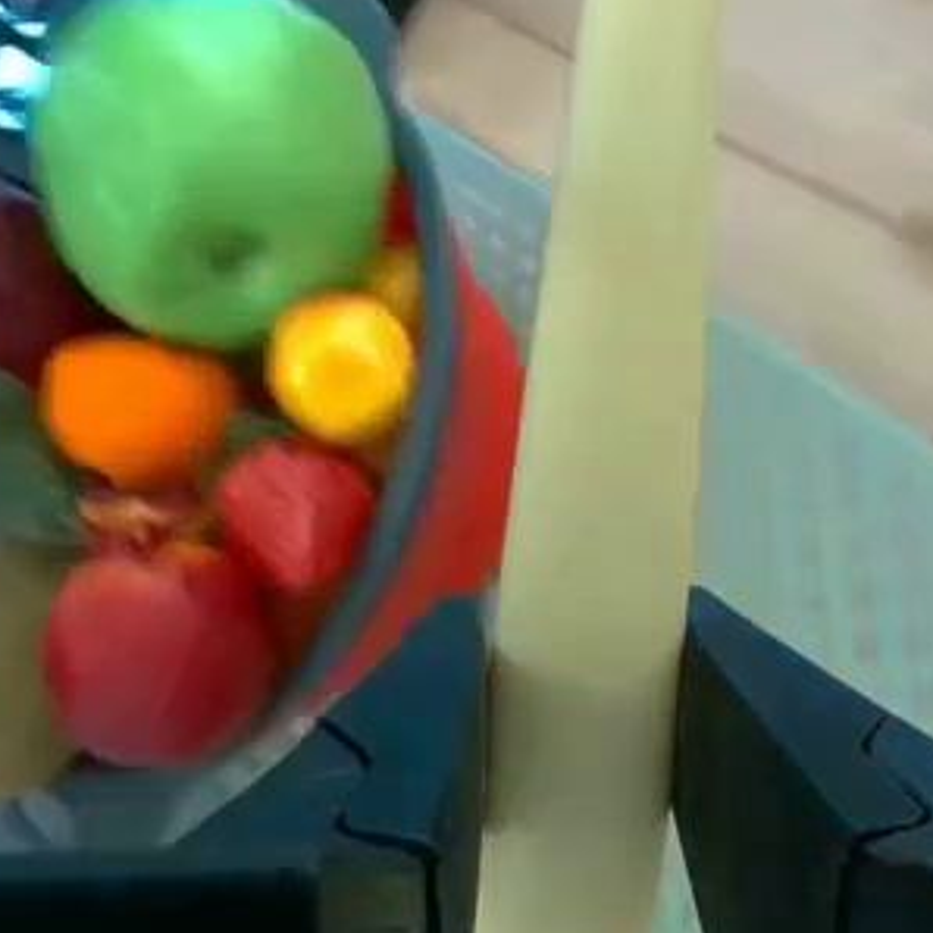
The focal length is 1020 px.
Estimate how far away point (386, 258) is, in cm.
22.5
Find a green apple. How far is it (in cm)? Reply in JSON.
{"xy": [211, 148], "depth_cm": 19.6}
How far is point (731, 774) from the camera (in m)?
0.08
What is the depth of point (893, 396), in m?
0.37
